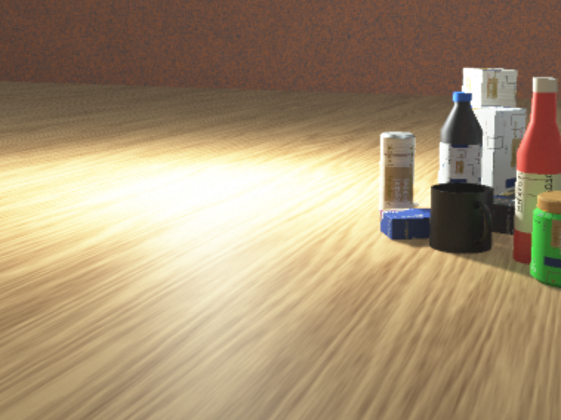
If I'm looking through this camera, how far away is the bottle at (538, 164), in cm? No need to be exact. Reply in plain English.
It's 100 centimetres away.

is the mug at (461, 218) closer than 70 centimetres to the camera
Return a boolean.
False

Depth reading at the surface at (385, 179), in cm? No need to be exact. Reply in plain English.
The depth is 127 centimetres.

